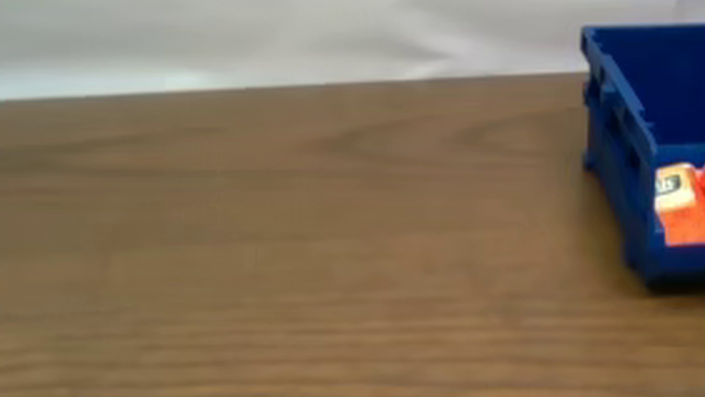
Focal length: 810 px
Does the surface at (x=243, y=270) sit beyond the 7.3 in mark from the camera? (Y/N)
Y
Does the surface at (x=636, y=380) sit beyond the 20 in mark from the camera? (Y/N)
N
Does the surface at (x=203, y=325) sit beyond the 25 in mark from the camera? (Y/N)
N
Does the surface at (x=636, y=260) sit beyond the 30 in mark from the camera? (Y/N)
N
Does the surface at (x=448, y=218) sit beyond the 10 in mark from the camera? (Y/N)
Y
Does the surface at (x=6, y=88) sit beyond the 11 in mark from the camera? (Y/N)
Y
